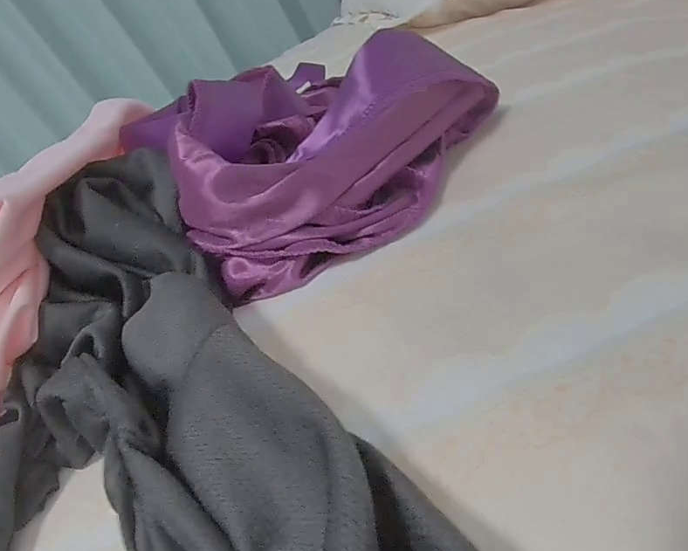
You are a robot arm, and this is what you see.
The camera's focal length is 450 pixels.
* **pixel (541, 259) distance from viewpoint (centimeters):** 13
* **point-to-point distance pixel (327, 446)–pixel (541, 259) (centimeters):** 9
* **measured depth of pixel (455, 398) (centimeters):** 11
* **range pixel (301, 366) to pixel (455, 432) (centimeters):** 6
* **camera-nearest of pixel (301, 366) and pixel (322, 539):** pixel (322, 539)
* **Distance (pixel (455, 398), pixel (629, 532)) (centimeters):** 5
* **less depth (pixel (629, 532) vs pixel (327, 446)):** pixel (629, 532)
